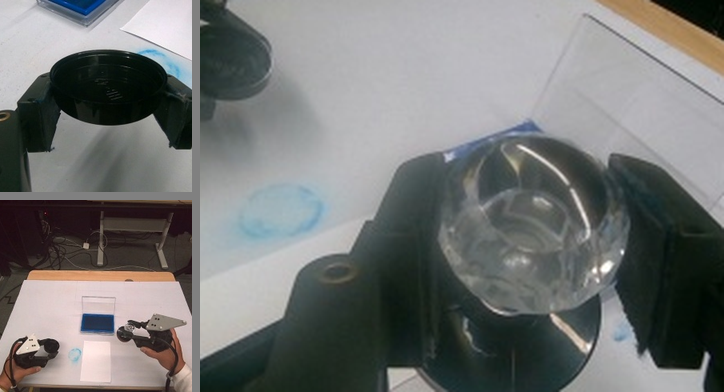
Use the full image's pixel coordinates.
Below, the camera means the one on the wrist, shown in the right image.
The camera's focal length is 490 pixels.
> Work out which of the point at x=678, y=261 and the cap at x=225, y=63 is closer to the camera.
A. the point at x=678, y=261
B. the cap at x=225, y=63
A.
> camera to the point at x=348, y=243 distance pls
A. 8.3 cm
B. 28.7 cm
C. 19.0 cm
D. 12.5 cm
B.
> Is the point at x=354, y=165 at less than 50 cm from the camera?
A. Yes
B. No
A.
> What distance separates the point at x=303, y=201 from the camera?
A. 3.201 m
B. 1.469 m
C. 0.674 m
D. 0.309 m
D.
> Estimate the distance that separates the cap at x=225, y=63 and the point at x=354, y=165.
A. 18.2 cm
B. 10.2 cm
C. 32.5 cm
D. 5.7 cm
B.
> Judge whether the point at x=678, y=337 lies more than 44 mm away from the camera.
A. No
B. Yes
B.
